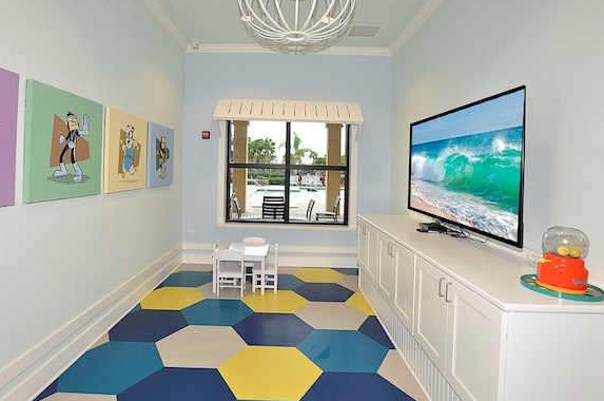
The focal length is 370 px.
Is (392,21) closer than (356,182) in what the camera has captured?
Yes

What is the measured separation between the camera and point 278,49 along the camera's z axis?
4.53 meters

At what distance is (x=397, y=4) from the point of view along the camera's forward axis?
3654 mm

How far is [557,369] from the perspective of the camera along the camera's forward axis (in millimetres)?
1452

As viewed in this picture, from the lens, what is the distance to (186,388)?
7.36ft

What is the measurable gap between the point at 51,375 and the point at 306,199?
11.7ft

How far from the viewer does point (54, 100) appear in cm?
219

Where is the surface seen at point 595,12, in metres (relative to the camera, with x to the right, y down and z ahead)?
(1.39, -0.89, 1.76)

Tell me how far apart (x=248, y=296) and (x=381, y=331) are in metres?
1.43

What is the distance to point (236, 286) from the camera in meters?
4.00

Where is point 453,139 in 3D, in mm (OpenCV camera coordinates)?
(1102, -441, 2696)

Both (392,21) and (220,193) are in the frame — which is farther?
(220,193)

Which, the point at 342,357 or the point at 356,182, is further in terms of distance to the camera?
the point at 356,182

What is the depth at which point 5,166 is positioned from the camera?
6.09 ft

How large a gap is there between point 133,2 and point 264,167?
248cm

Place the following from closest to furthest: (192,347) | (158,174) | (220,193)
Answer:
(192,347) < (158,174) < (220,193)

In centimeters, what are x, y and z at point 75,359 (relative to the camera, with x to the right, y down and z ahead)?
(-156, 109, 253)

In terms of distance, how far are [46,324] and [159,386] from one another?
0.79 meters

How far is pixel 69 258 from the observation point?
2463mm

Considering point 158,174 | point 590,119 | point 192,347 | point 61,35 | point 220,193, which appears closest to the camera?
point 590,119

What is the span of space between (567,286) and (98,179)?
2932 mm

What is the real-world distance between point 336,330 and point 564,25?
100 inches

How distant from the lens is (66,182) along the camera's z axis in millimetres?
2365
